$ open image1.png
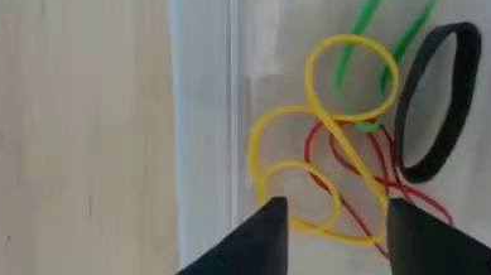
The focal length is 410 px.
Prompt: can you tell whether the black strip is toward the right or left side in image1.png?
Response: Right.

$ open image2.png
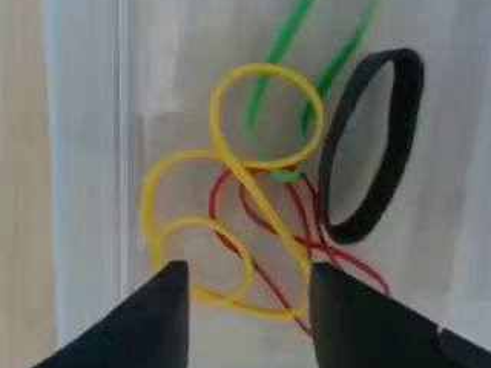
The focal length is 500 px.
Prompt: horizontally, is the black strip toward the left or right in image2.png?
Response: Right.

